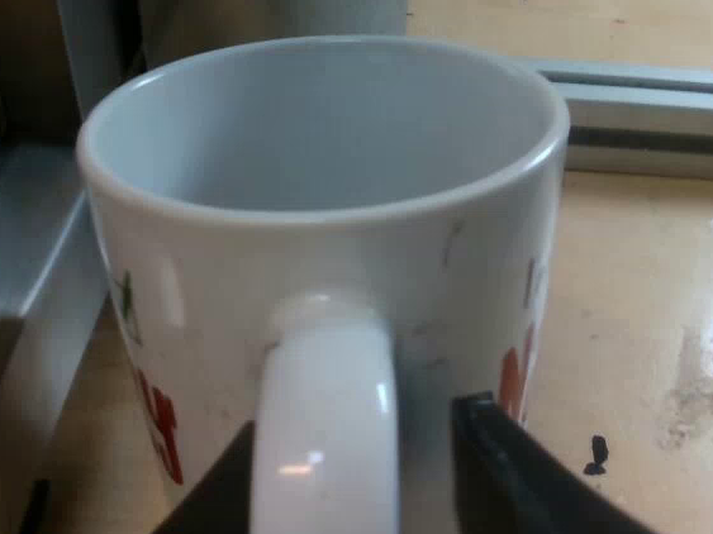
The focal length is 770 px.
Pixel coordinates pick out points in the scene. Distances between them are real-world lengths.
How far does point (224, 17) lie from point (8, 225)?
0.301 ft

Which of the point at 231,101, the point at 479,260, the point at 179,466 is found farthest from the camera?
the point at 231,101

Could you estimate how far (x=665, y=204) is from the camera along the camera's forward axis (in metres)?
0.291

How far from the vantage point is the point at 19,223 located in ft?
0.587

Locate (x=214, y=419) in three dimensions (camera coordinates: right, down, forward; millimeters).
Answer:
(-22, 24, 119)

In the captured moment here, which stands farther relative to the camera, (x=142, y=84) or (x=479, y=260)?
(x=142, y=84)

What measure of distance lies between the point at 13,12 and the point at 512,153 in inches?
4.78

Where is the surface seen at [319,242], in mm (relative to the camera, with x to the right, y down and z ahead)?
(-5, -3, 99)

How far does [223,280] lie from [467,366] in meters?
0.041

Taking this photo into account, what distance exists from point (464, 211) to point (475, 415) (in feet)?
0.089

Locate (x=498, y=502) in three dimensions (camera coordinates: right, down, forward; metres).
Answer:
(0.016, 0.026, 0.086)

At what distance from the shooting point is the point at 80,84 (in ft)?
0.653

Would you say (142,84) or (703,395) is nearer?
(142,84)

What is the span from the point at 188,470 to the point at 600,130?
0.218 metres

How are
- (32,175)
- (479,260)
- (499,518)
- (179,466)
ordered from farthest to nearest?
(32,175) → (179,466) → (479,260) → (499,518)

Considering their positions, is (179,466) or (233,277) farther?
(179,466)

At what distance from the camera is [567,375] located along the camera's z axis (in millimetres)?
225

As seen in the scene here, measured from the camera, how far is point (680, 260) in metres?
0.267

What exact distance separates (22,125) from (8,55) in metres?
0.019

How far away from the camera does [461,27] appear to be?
1.298 ft

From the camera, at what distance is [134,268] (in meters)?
0.114

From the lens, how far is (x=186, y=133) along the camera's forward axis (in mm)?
154

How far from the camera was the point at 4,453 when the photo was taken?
0.500 ft
